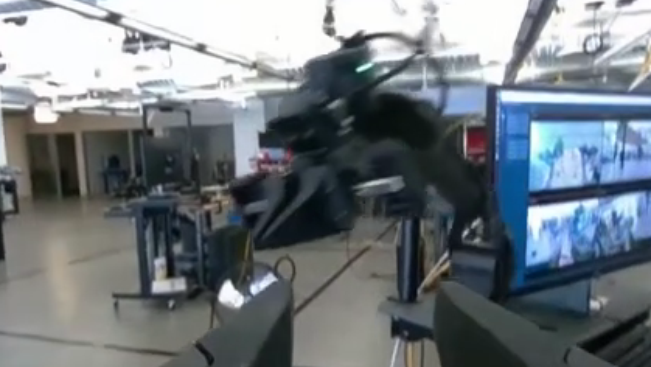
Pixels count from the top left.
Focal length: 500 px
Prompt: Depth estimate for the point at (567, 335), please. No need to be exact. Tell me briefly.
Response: The point at (567, 335) sits about 1.1 m away.

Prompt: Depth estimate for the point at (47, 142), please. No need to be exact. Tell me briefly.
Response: The point at (47, 142) sits about 6.0 m away.

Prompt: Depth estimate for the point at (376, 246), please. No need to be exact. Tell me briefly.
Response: The point at (376, 246) sits about 6.3 m away.

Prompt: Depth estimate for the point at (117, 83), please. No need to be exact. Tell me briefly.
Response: The point at (117, 83) sits about 5.9 m away.

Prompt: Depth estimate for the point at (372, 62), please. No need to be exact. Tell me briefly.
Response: The point at (372, 62) sits about 0.5 m away.

